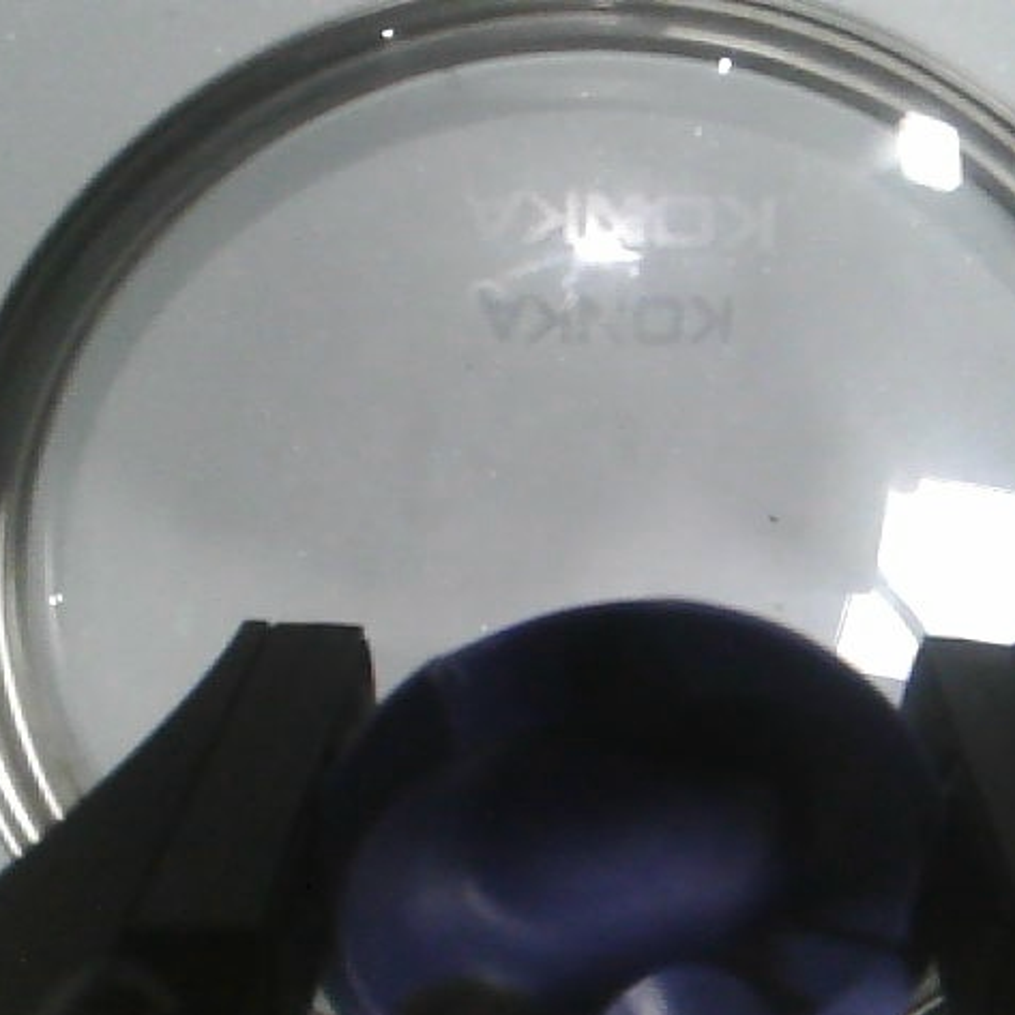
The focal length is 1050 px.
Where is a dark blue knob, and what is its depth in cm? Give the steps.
Location: (636, 837)
Edge pixels: (331, 815), (925, 815)
Apparent size = 925 - 331 = 594 px
Actual size: about 5.2 cm
Distance from the camera = focal length * actual size / apparent size = 1050 * 5.2 / 594 = 9.2 cm
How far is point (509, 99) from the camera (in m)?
0.13
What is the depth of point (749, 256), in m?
0.14
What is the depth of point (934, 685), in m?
0.10
